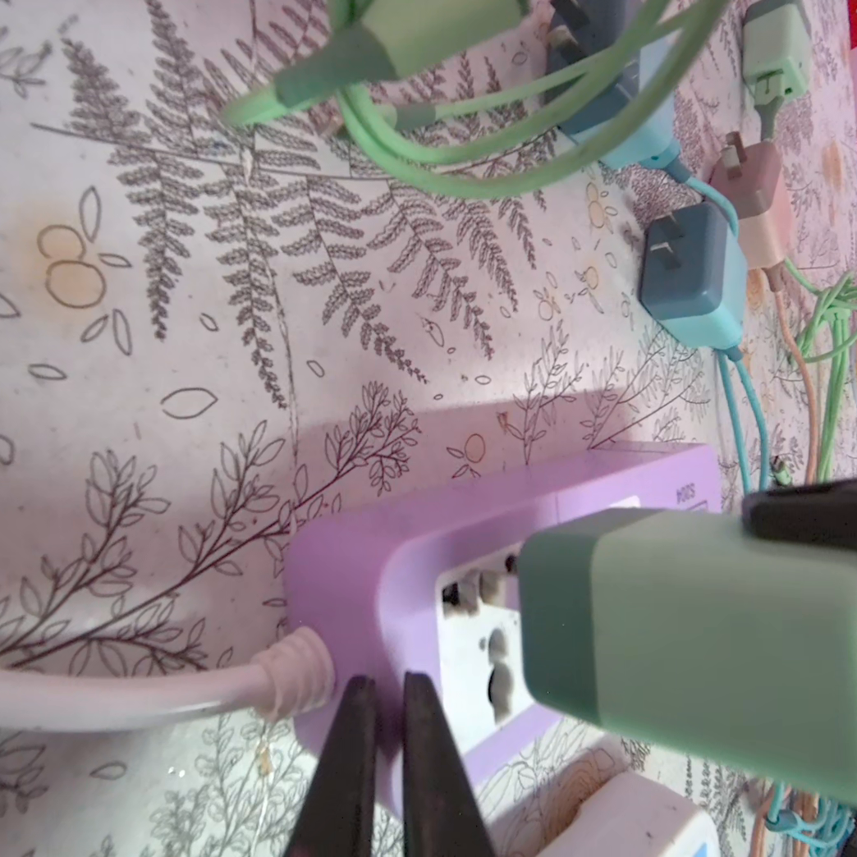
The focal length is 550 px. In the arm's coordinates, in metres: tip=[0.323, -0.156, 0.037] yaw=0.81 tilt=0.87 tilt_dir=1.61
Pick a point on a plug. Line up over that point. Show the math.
Plug: pixel (700, 640)
Where the gripper would land: (331, 679)
Gap right in the picture: about 0.015 m
Gap up in the picture: about 0.017 m
Picture right, in the arm's axes = (cos(yaw), sin(yaw)) = (cos(0.81), sin(0.81)) = (0.689, 0.724)
Picture up, in the arm's axes = (-sin(yaw), cos(yaw)) = (-0.724, 0.689)
Move = gap right * picture right + gap up * picture up = 0.015 * (0.689, 0.724) + 0.017 * (-0.724, 0.689) = (-0.002, 0.023) m
Goal = tip + move = (0.323, -0.156) + (-0.002, 0.023) = (0.321, -0.133) m
Distance to move = sqrt((-0.002)^2 + 0.023^2) = 0.023 m
Lined up before moving (within 0.02 m)? 0.023 >= 0.02, so no
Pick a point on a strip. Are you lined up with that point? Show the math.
Strip: pixel (359, 580)
Where the gripper would land: (331, 679)
Gap right in the picture: about -0.002 m
Gap up in the picture: about 0.019 m
Picture right, in the arm's axes = (cos(yaw), sin(yaw)) = (cos(0.81), sin(0.81)) = (0.689, 0.724)
Picture up, in the arm's axes = (-sin(yaw), cos(yaw)) = (-0.724, 0.689)
Move = gap right * picture right + gap up * picture up = -0.002 * (0.689, 0.724) + 0.019 * (-0.724, 0.689) = (-0.015, 0.012) m
Goal = tip + move = (0.323, -0.156) + (-0.015, 0.012) = (0.308, -0.144) m
Distance to move = sqrt((-0.015)^2 + 0.012^2) = 0.019 m
Lined up (within 0.02 m)? 0.019 < 0.02, so yes
